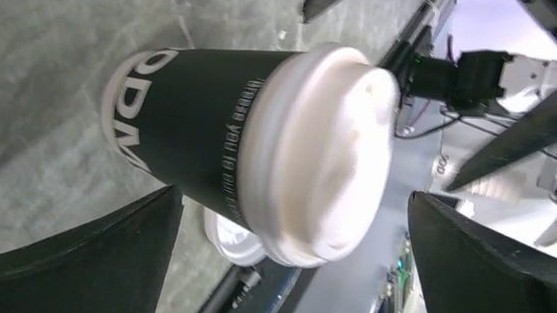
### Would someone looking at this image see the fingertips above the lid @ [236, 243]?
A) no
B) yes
B) yes

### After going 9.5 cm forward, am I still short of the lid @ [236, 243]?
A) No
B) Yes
A) No

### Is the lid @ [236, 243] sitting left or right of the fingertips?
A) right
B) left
B) left

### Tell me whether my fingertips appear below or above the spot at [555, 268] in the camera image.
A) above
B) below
A) above

